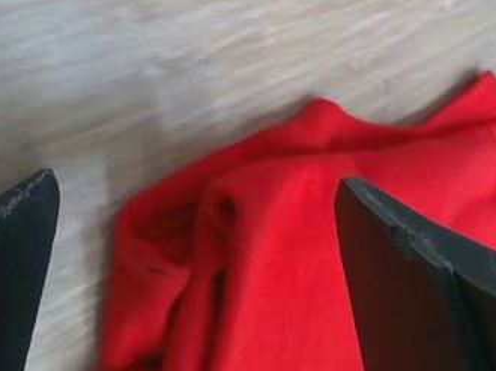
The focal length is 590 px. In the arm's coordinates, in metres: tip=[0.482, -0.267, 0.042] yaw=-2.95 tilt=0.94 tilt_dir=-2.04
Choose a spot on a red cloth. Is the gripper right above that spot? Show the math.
Red cloth: at (232, 368)
Going straight down, the gripper lands at: (139, 160)
Gap right in the picture ~ 0.011 m
Gap up in the picture ~ -0.057 m
Picture right, in the arm's axes = (cos(yaw), sin(yaw)) = (cos(-2.95), sin(-2.95)) = (-0.982, -0.190)
Picture up, in the arm's axes = (-sin(yaw), cos(yaw)) = (0.190, -0.982)
Move = gap right * picture right + gap up * picture up = 0.011 * (-0.982, -0.190) + (-0.057) * (0.190, -0.982) = (-0.022, 0.054) m
Goal = tip + move = (0.482, -0.267) + (-0.022, 0.054) = (0.460, -0.213) m
Distance to move = sqrt((-0.022)**2 + 0.054**2) = 0.058 m
Lined up (within 0.02 m)? 0.058 >= 0.02, so no
